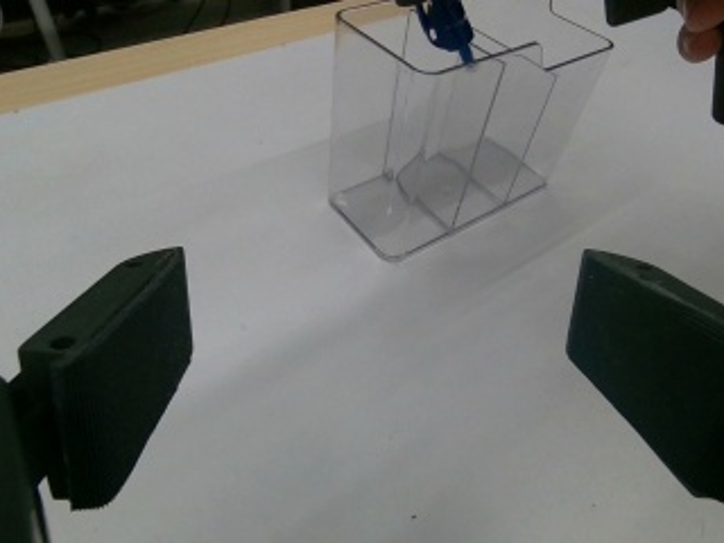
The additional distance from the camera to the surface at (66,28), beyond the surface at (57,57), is 8.8 inches.
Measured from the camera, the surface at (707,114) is 14.8 inches away.
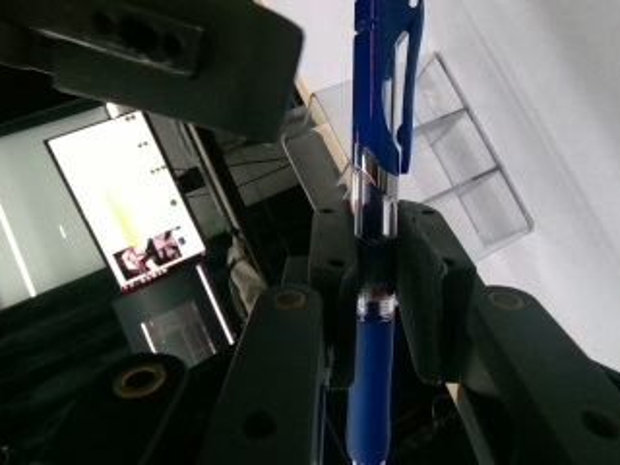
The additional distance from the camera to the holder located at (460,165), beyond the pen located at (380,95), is 7.4 inches.
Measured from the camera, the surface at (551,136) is 7.7 inches away.
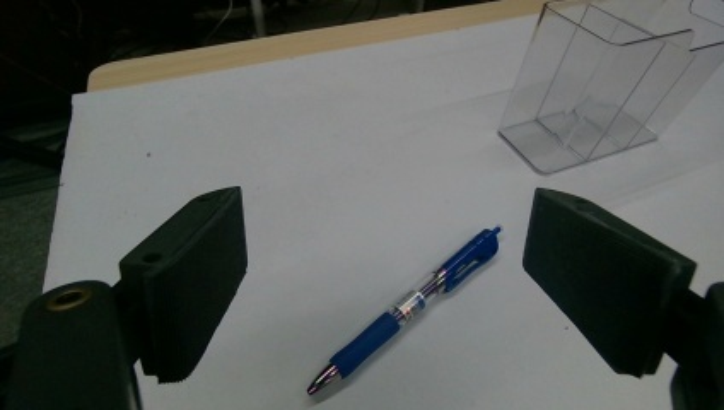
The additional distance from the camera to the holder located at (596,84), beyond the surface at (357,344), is 1.4 inches.
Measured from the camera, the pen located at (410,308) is 7.5 inches away.
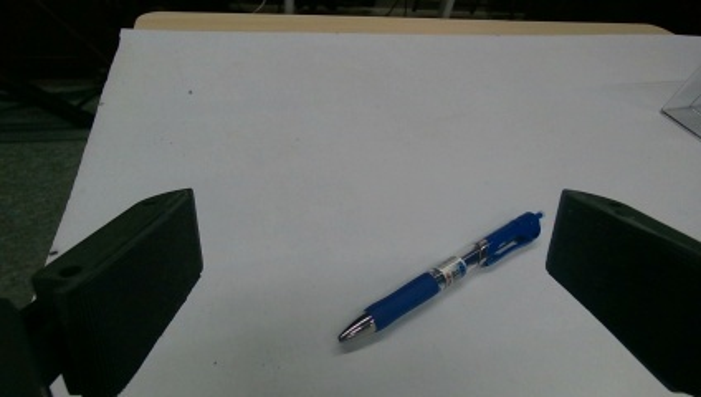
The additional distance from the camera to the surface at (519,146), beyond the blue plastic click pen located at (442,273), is 3.8 inches.
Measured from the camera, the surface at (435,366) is 6.0 inches away.
